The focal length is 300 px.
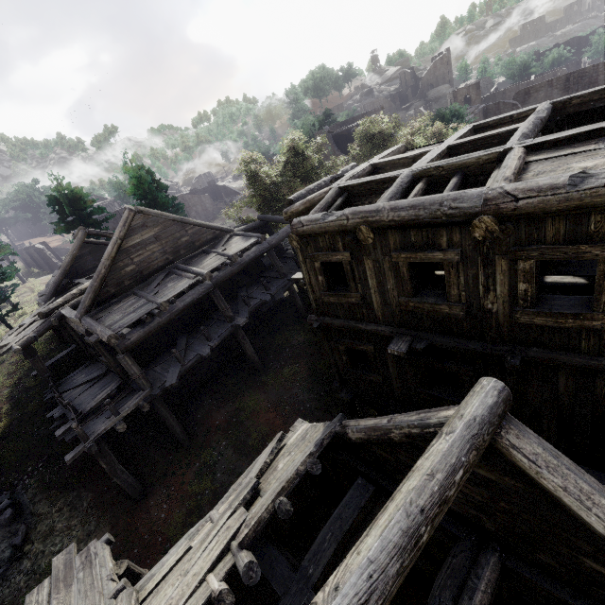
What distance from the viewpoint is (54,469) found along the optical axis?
13539mm

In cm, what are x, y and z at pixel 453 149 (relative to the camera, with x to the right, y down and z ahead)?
(417, -422, 837)

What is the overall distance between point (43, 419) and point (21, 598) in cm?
824

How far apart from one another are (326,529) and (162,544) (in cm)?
829

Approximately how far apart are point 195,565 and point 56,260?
54.2m

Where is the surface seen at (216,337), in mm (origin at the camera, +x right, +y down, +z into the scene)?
(-3917, 1580, 13852)

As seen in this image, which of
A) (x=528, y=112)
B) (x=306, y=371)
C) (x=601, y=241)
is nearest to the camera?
(x=601, y=241)

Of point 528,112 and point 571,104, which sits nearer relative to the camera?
point 571,104

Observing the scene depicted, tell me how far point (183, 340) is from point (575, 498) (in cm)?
1387

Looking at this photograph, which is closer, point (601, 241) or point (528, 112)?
point (601, 241)

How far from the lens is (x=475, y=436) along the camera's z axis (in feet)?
11.0

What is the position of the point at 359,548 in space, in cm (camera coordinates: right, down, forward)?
(50, 213, 262)

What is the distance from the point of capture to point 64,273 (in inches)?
754

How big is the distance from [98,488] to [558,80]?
232 ft

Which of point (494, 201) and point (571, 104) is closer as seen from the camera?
point (494, 201)

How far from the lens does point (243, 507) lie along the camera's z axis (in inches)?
234

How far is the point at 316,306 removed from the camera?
885 centimetres

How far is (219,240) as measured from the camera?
54.7 feet

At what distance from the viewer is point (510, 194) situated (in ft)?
14.8

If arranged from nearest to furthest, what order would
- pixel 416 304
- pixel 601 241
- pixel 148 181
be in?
pixel 601 241 < pixel 416 304 < pixel 148 181

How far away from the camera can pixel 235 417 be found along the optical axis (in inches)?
546

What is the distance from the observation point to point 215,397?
15.0 metres

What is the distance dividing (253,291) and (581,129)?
13966 millimetres
